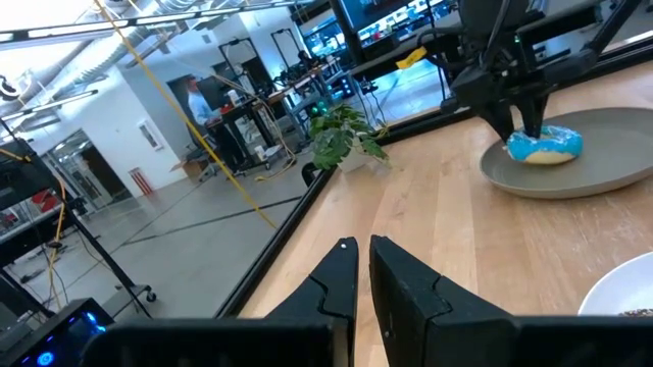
**Which object has the greater depth, the surface at (287, 201) or the surface at (370, 169)?**
surface at (287, 201)

**Which object has the greater depth, the surface at (269, 114) or the surface at (367, 37)?**
surface at (269, 114)

**What's the depth to the surface at (310, 60), in feet?**
14.8

**Range to the surface at (92, 206), in feet?**
16.7

**What depth would a depth sensor at the camera report for the surface at (302, 66), in feet?**
15.0

**Measure the straight-line distance from the surface at (302, 66) to the surface at (367, 37). Measure in feet.**
11.7

